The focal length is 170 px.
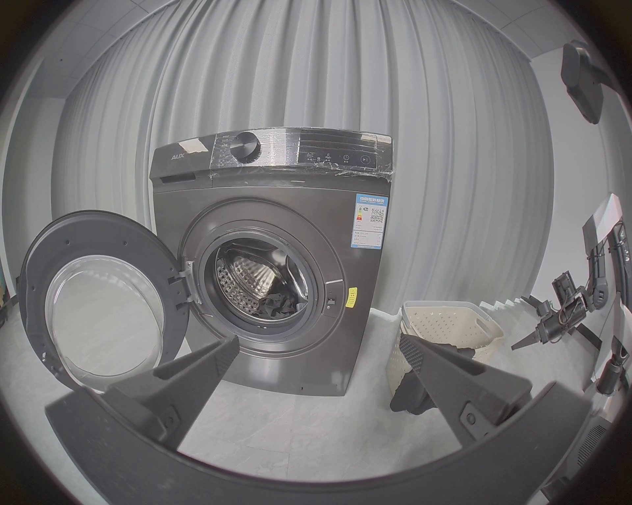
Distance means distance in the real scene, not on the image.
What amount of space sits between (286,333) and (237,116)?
3.430 ft

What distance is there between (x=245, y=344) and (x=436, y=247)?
42.42 inches

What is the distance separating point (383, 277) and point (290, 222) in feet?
2.835

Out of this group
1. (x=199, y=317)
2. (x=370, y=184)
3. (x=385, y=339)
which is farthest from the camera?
(x=385, y=339)

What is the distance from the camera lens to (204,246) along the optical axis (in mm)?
381

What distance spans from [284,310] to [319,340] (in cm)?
19.2

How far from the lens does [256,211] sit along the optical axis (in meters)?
0.352

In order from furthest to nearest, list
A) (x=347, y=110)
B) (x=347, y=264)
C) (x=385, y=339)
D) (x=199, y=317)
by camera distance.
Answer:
(x=385, y=339), (x=347, y=110), (x=199, y=317), (x=347, y=264)

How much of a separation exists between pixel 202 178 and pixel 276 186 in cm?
17.7

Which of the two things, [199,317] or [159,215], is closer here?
[159,215]

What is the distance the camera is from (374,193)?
1.051ft

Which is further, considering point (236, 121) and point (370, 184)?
point (236, 121)

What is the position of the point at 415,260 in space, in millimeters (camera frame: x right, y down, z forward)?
(621, 56, 973)

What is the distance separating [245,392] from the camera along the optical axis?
1.718ft

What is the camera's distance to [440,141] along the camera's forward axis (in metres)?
0.717

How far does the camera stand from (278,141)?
299 millimetres

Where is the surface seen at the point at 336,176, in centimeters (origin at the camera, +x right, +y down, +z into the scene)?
(3.9, -14.5, 31.2)

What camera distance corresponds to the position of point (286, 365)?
475 mm

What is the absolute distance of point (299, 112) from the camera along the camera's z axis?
71.3cm

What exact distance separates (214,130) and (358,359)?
1.443 meters

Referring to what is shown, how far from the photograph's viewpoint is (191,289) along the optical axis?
420 mm

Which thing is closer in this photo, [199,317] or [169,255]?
[169,255]

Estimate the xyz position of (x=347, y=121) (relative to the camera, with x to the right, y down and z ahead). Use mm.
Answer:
(157, -637, 707)
